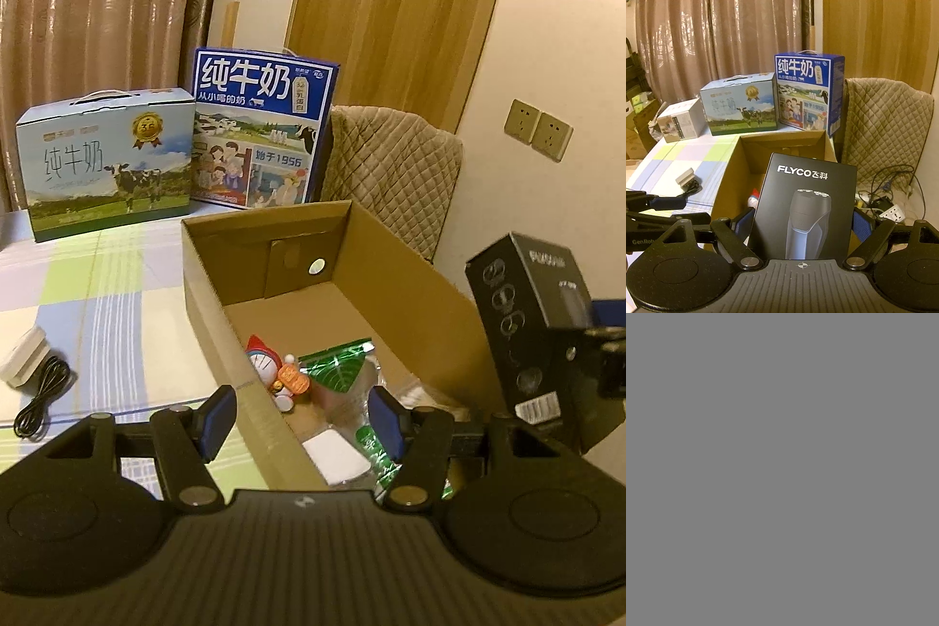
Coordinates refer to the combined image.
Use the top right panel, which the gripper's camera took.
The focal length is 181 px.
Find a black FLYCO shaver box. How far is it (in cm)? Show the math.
Position in the image: (808, 205)
Endpoints: (758, 204), (852, 218)
Size in the image = sqrt((852 - 758)^2 + (218 - 204)^2) = 95 px
Real size: about 6.9 cm
Distance = focal length * real size / size in the image = 181 * 6.9 / 95 = 13.1 cm
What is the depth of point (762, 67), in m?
1.351
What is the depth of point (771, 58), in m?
1.271
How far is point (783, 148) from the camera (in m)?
0.440
